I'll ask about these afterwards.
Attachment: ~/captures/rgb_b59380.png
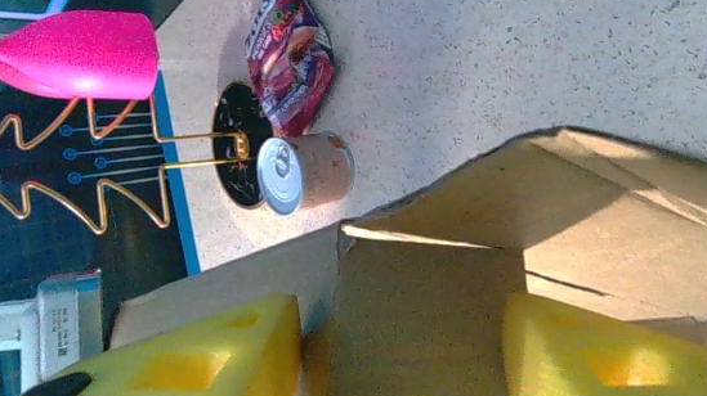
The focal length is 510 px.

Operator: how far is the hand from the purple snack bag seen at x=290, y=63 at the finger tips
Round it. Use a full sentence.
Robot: The separation between the fingertips and the purple snack bag seen at x=290, y=63 measures 42 centimetres.
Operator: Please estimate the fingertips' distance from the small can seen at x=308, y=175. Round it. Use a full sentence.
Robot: Measured at the fingertips, my distance to the small can seen at x=308, y=175 is 37 centimetres.
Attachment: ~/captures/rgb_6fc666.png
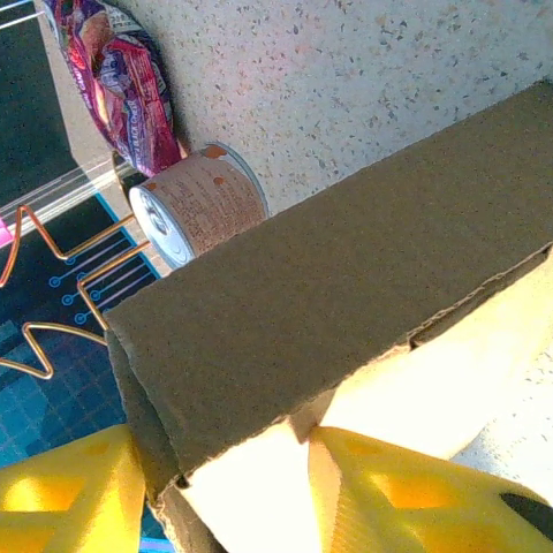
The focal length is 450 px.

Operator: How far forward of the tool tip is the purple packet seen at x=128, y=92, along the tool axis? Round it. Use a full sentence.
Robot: For the fingertips to be even with the purple packet seen at x=128, y=92, the arm must advance 24 centimetres.
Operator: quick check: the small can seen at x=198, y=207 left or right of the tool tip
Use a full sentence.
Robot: With the gripper as reference, the small can seen at x=198, y=207 sits to the left.
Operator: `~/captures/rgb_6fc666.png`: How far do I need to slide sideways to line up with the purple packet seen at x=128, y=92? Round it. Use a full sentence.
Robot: The side offset from the fingertips to the purple packet seen at x=128, y=92 works out to 6 centimetres to the left.
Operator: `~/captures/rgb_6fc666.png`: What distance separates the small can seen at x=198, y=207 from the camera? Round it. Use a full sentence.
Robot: The small can seen at x=198, y=207 is at a depth of 27 centimetres.
